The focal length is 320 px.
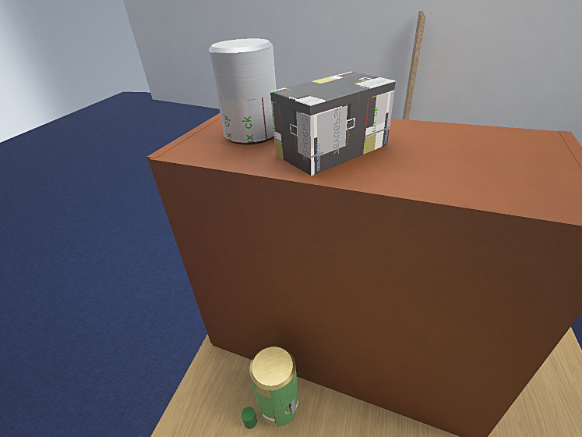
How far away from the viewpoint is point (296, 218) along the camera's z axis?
35.9 cm

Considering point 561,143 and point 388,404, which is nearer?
point 561,143

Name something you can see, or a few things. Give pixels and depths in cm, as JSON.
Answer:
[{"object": "can", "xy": [245, 88], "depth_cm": 37.1}, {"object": "cylinder", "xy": [248, 417], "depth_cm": 49.0}, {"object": "box", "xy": [331, 119], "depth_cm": 31.9}]

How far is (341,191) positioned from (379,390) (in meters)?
0.35

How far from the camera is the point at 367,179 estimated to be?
32.8cm

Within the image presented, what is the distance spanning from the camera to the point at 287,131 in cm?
34.3

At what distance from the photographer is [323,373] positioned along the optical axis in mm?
526

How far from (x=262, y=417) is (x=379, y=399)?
18.4 cm

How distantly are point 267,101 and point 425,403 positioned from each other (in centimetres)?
46.9

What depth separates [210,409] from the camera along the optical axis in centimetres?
53.0

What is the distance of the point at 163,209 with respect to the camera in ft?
8.55

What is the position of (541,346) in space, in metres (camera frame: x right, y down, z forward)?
(0.257, 0.130, 0.331)

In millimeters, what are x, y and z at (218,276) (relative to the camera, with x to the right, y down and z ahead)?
(-108, 86, 482)

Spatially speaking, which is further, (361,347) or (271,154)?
(361,347)

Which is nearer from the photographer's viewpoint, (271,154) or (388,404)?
(271,154)

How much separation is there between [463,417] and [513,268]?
28.1cm

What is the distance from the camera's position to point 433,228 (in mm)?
302

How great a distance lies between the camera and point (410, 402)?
478mm
